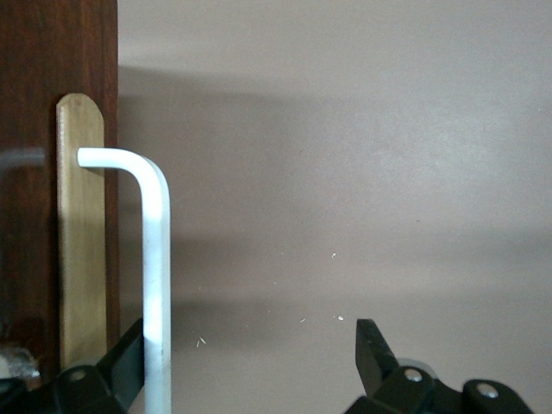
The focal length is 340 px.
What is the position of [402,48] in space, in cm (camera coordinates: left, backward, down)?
(-10.4, -27.9, -13.6)

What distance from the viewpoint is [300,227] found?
0.934 feet

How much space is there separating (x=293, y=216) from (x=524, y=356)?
23.7 cm

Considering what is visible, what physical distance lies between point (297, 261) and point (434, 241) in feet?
0.388

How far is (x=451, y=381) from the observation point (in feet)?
0.953

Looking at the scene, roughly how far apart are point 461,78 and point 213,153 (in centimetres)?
21.8

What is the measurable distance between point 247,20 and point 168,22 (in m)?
0.066

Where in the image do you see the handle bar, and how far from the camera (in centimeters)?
(155,285), 12.9 centimeters

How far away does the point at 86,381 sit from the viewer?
0.330 ft

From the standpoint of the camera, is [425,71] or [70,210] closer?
[70,210]

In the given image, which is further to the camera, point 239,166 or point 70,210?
point 239,166

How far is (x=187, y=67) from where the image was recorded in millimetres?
279

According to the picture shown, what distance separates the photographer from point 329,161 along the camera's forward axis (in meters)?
0.283

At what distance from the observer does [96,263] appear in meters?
0.141

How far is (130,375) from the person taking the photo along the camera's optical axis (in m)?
0.122

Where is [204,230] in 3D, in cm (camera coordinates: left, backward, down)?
(6.3, -28.5, 1.7)

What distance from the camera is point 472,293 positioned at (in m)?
0.287

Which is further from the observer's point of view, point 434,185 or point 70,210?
point 434,185
